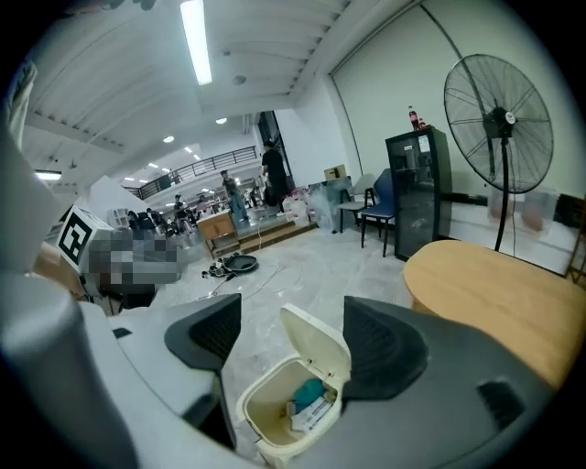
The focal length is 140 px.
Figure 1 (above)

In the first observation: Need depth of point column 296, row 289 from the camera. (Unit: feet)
3.9
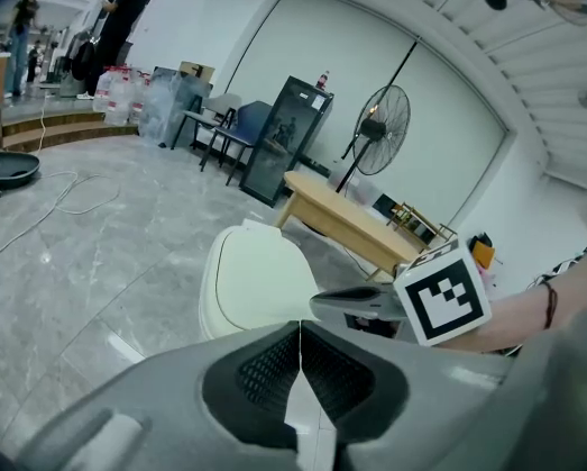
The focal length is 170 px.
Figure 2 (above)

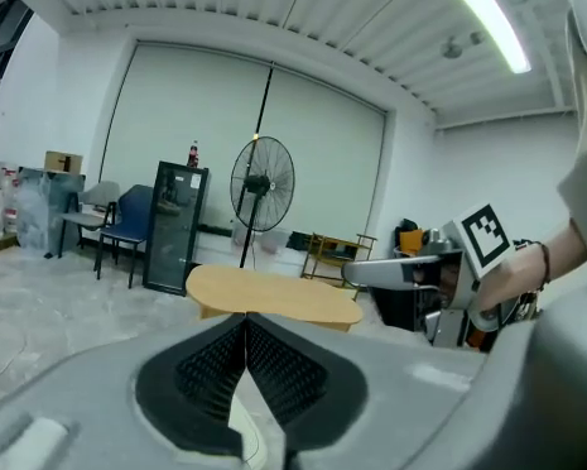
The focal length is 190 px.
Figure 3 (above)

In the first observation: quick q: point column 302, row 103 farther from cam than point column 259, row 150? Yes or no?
no
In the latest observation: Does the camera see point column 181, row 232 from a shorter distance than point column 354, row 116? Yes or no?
yes
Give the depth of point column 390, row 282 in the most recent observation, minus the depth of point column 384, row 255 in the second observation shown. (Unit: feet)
-1.8
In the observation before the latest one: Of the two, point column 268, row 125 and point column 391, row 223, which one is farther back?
point column 391, row 223
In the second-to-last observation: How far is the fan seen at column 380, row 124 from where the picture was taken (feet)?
3.9
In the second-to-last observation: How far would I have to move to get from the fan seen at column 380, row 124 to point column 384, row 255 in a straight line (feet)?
3.8
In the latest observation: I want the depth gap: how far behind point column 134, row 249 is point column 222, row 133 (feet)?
2.3
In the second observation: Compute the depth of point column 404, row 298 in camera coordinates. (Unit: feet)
0.4
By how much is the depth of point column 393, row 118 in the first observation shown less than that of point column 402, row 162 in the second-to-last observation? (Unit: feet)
2.0
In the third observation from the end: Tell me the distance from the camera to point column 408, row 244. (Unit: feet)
3.2
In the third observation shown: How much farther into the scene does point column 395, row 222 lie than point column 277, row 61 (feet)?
3.0
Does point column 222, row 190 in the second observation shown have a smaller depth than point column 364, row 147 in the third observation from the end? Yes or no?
yes
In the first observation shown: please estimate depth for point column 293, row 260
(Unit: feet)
5.5
